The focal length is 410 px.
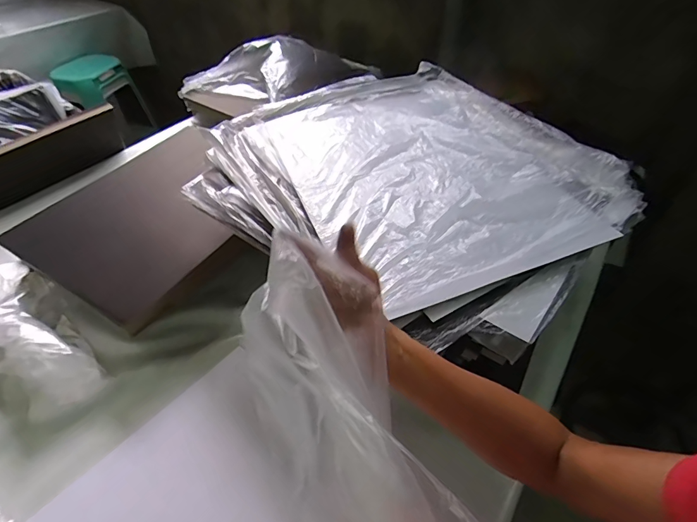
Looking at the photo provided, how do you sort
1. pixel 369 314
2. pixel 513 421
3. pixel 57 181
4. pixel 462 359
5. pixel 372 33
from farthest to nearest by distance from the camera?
pixel 372 33 > pixel 57 181 > pixel 462 359 > pixel 513 421 > pixel 369 314

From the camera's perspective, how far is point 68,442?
628 millimetres

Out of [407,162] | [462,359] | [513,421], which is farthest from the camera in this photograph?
[407,162]

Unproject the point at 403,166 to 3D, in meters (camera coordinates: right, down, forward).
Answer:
(0.093, -0.158, 0.680)

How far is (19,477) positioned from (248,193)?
54.1 centimetres

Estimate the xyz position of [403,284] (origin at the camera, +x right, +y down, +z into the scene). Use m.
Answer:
(0.068, 0.030, 0.507)

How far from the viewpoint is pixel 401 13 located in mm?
1477

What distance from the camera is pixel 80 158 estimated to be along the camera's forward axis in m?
1.145

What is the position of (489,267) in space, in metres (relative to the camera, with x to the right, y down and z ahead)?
(0.180, 0.008, 0.521)

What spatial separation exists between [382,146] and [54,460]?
2.355ft

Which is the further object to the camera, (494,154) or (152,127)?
(152,127)

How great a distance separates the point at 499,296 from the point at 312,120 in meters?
0.510

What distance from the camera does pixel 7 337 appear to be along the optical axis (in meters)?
0.660

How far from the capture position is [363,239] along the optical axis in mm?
562

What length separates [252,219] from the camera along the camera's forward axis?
2.064 ft

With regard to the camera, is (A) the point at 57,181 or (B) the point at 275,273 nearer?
(B) the point at 275,273

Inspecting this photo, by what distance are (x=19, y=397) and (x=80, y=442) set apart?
0.446 feet

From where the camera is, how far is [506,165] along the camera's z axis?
2.219 feet

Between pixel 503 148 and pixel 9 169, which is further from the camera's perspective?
pixel 9 169

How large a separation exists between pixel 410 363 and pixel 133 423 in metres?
0.494

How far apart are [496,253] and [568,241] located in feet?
0.352

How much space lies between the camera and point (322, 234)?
57.3 cm

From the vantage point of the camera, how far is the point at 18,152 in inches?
39.94
